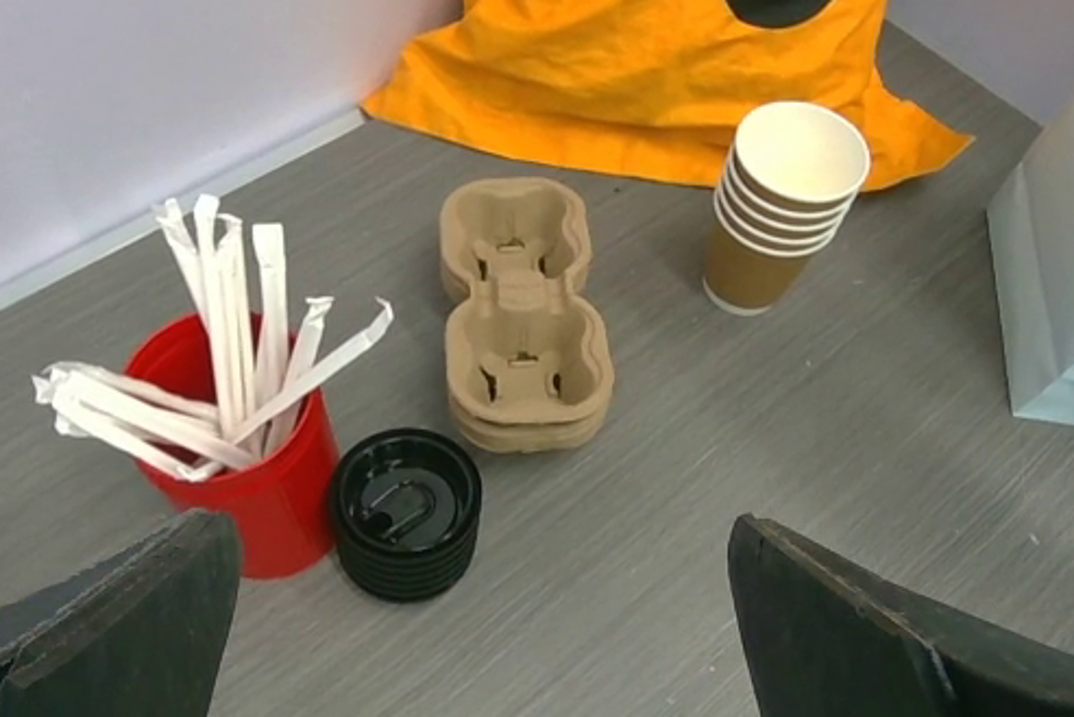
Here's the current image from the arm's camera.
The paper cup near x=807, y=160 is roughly 8.9 centimetres across.
